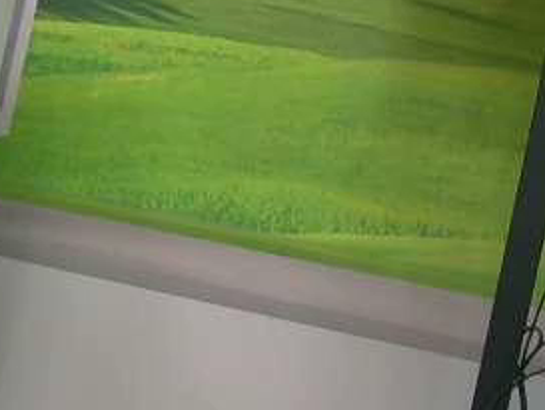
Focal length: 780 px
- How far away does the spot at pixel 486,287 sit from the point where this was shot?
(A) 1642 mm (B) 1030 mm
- (B) 1030 mm
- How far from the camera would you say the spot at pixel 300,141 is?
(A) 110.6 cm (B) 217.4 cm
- (A) 110.6 cm
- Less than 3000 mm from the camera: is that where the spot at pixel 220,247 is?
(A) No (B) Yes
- (B) Yes
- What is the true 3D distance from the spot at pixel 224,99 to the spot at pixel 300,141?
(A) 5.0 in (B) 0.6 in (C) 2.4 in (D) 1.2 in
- (A) 5.0 in
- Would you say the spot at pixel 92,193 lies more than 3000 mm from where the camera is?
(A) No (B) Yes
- (A) No
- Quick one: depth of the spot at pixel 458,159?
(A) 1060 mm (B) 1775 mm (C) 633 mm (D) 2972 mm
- (A) 1060 mm
